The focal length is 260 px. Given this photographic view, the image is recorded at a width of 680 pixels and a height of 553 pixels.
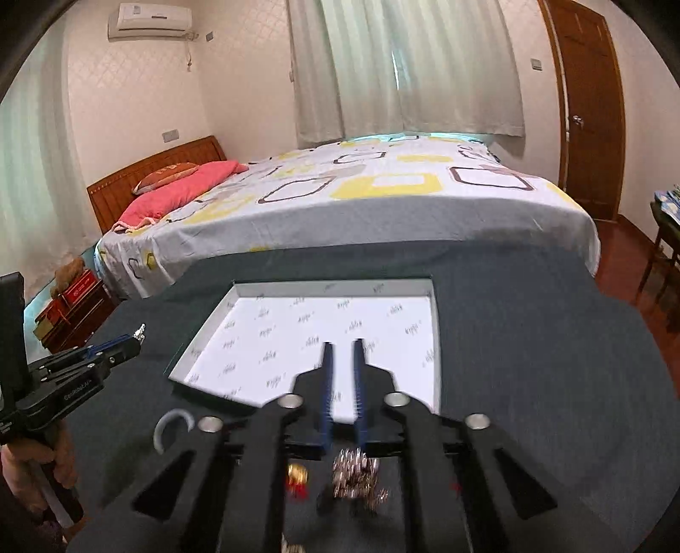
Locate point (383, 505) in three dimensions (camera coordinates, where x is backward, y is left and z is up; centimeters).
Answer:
(-15.6, -3.3, -18.1)

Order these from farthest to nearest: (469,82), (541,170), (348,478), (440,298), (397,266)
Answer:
(541,170)
(469,82)
(397,266)
(440,298)
(348,478)

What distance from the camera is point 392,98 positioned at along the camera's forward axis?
138.9 centimetres

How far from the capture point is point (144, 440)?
0.219m

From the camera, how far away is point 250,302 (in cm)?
42.0

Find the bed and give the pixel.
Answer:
[383, 204]

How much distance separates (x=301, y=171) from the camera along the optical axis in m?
1.018

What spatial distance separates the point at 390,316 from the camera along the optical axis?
1.104ft

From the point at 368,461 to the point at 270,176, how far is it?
116.3 cm

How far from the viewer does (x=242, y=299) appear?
0.433 meters

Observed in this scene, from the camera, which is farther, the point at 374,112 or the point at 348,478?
the point at 374,112

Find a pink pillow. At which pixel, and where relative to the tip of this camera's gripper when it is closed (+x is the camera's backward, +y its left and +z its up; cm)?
(179, 192), offset (-101.0, 88.7, 53.8)

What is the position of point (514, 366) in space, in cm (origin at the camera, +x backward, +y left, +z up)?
(-23.4, -19.1, -9.1)

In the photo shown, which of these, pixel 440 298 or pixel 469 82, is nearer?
pixel 440 298

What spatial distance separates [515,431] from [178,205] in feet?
4.856

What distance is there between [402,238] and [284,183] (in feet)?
1.864

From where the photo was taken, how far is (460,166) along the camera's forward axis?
0.704 metres

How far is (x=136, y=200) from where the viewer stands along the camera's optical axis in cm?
110.3

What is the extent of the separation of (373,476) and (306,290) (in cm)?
28.0
